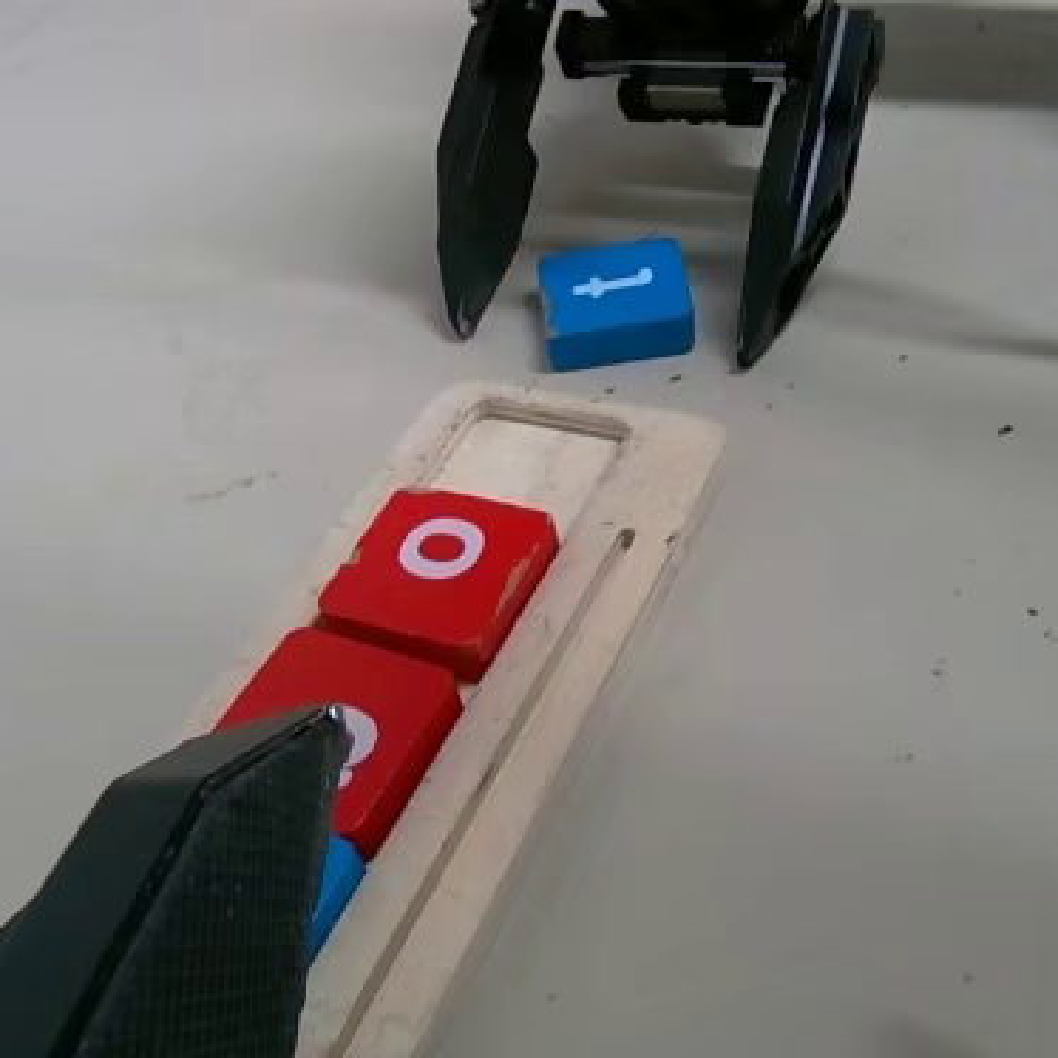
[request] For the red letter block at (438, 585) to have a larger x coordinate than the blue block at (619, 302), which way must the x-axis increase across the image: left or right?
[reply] left
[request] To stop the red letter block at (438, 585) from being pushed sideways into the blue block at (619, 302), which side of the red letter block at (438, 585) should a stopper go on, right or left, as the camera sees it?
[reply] right
